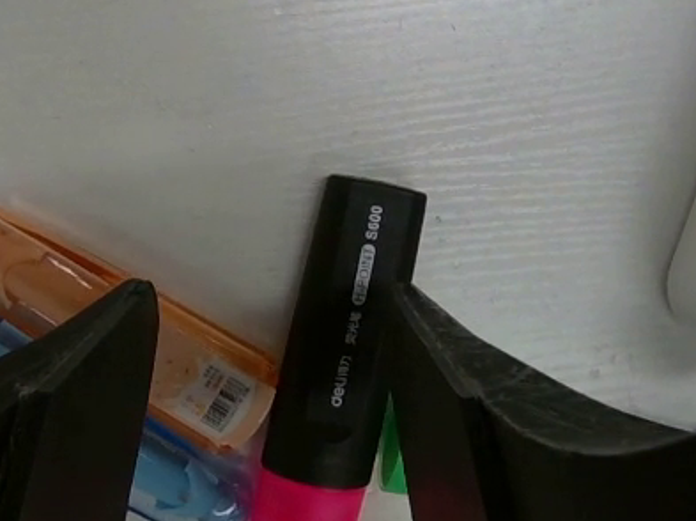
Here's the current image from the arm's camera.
The vertical direction in the picture that takes the pink highlighter seen at (328, 412) to the blue highlighter seen at (190, 491) is down.
Direction to move the gripper sideways, toward the blue highlighter seen at (190, 491): left.
Horizontally in the image, the blue highlighter seen at (190, 491) is, relative to the pink highlighter seen at (328, 412), to the left.
